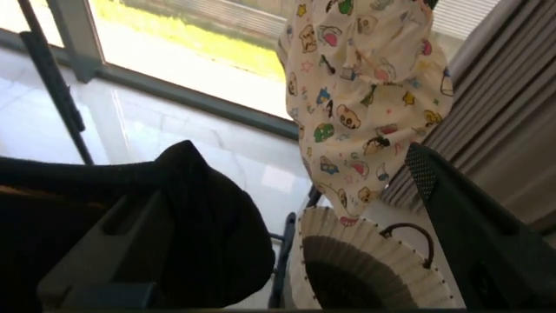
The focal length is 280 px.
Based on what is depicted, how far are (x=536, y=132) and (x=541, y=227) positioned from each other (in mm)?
881

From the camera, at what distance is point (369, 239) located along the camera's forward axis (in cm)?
112.3

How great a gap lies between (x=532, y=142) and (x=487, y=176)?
0.35 meters

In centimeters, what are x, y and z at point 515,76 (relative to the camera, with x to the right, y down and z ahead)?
(134.4, -44.8, 155.1)

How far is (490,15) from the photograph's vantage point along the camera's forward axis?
144.1cm

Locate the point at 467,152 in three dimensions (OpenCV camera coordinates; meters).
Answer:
(1.272, -0.024, 1.839)

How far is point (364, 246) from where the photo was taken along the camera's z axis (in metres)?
1.13

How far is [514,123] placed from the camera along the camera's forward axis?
1.67 m

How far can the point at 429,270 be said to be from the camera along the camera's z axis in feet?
3.17

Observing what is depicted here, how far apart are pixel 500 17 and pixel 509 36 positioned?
0.381 feet

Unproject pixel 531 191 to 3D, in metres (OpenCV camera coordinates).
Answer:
(1.818, 0.253, 1.969)

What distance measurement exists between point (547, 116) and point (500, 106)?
268mm

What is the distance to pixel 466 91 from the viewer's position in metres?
1.63

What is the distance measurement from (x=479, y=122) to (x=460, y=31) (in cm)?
55.9

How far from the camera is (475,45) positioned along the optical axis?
149.8 cm

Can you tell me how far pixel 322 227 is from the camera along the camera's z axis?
1136 millimetres

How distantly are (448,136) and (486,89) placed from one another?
34.4cm

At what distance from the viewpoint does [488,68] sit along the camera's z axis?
1574mm
